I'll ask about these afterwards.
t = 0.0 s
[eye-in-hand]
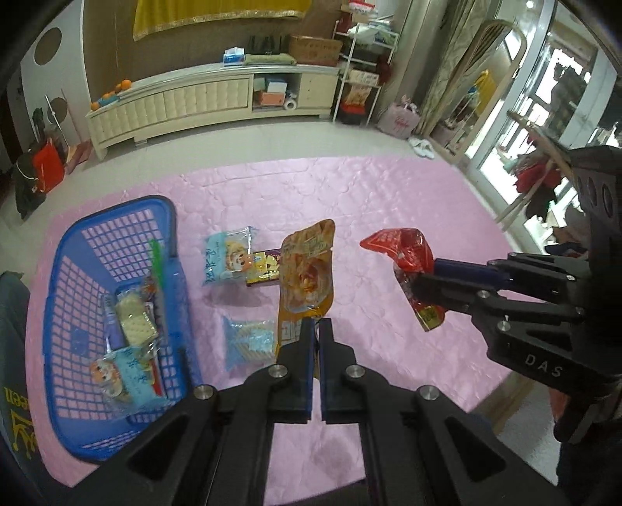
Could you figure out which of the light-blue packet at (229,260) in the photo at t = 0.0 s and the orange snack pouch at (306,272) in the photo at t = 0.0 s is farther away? The light-blue packet
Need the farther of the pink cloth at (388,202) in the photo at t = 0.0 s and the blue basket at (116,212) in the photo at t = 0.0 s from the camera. The pink cloth
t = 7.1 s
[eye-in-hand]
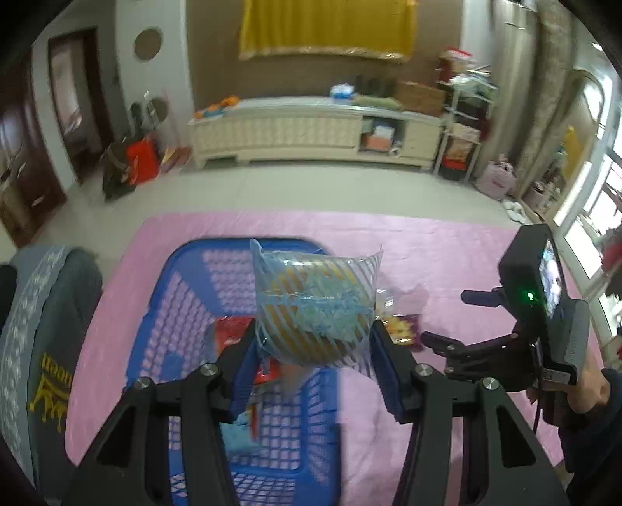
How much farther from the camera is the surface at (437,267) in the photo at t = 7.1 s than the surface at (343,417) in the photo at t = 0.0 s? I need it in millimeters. 321 mm
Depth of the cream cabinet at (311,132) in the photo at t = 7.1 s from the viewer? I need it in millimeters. 1342 mm
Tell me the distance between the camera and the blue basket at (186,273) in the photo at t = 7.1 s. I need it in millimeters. 220 mm
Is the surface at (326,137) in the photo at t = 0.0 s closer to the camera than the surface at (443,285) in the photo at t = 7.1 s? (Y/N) N
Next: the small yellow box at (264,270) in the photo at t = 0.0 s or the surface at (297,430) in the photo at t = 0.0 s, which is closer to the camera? The surface at (297,430) in the photo at t = 0.0 s
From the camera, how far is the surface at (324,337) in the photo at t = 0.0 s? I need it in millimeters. 103 mm
